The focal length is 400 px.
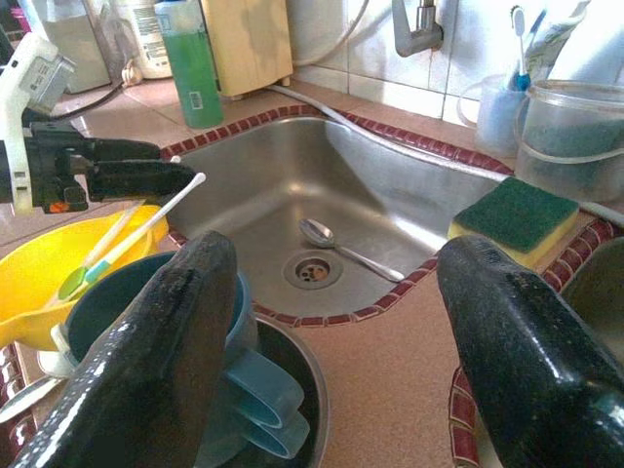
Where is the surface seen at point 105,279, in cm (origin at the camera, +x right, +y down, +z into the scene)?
(-10.5, 2.5, 19.9)

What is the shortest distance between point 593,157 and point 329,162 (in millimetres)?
393

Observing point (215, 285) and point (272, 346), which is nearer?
point (215, 285)

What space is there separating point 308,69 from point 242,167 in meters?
0.245

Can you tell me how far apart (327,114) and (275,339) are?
460 mm

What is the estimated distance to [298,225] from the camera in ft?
2.172

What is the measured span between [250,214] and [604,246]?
486 millimetres

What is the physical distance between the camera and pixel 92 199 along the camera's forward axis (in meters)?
0.286

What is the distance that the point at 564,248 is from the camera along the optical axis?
1.067 feet

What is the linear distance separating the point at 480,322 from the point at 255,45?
675 millimetres

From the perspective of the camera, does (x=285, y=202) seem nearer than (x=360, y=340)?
No

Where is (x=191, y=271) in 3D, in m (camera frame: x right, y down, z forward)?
(-0.023, 0.008, 0.075)

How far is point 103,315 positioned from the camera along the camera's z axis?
196 millimetres

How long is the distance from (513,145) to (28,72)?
0.450m

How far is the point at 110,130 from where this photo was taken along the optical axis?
0.646 m

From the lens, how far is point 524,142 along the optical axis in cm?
38.5

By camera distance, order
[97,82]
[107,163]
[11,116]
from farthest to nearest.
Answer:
[97,82] → [107,163] → [11,116]

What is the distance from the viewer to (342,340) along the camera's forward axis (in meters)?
0.270

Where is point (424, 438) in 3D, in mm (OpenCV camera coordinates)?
(61, 114, 214)

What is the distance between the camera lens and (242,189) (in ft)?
2.154

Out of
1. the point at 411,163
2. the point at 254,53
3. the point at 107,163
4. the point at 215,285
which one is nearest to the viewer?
the point at 215,285

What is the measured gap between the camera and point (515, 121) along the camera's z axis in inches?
16.92

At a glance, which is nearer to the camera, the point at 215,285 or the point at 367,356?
the point at 215,285
